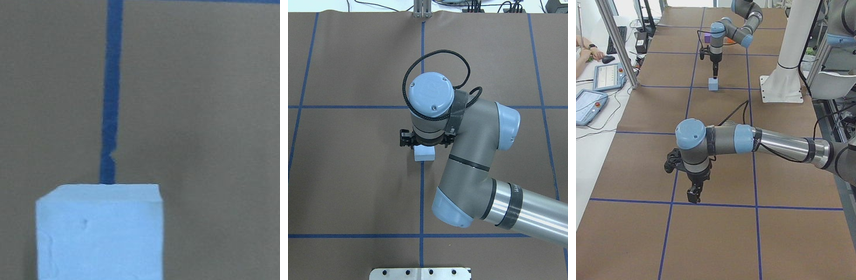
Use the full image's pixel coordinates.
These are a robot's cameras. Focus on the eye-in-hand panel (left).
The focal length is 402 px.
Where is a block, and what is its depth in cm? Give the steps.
Location: (100, 256)
Edge pixels: (36, 256), (161, 254)
Size in pixels = √((161 − 36)² + (256 − 254)²) = 125 px
True size ≈ 5.6 cm
Depth = focal length × true size / size in pixels = 402 × 5.6 / 125 = 18.0 cm
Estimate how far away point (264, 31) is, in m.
0.246
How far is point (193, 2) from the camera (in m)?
0.247
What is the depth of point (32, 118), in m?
0.246
